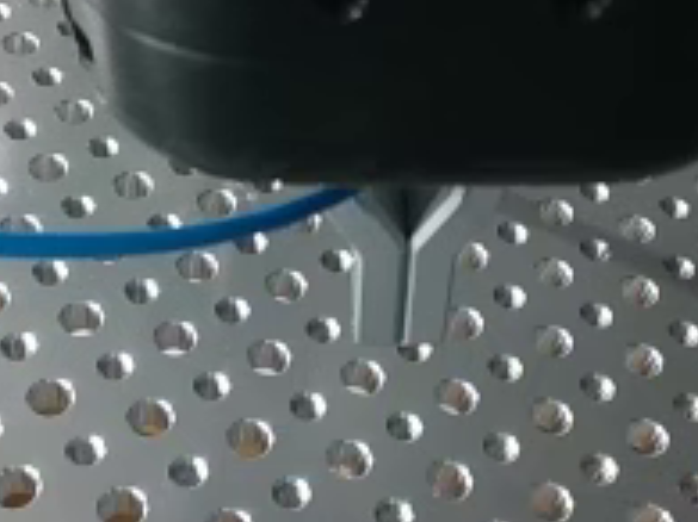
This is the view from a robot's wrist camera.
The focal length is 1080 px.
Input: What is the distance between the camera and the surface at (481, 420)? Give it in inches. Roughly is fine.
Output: roughly 9 inches
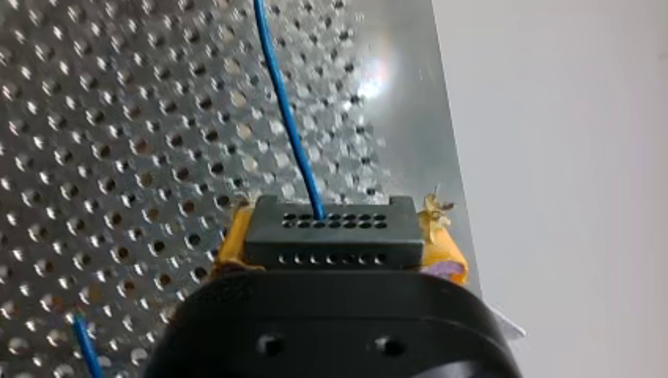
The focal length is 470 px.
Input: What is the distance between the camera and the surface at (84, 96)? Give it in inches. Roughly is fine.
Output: roughly 11 inches
